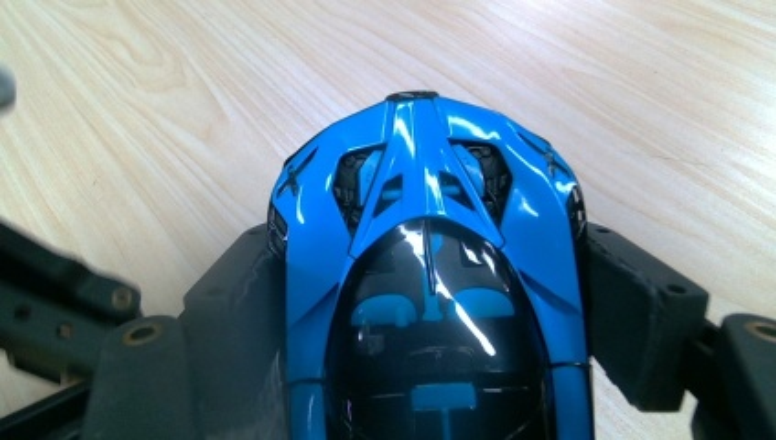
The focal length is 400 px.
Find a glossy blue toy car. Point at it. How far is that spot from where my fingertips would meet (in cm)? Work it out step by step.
Where the fingertips would meet: pixel (418, 242), depth: about 11.2 cm
Glossy blue toy car: pixel (427, 215), depth: about 7.0 cm
Ahead = object depth - fingertip depth = 7.0 - 11.2 = -4.2 cm
Right of the fingertips: about -0.2 cm
Down from the fingertips: about -0.7 cm
Distance = sqrt(ahead^2 + right^2 + down^2) = sqrt((-4.2)^2 + (-0.2)^2 + (-0.7)^2) = 4.3 cm
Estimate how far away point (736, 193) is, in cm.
19.4
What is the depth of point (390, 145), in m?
0.076
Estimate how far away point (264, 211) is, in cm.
21.8
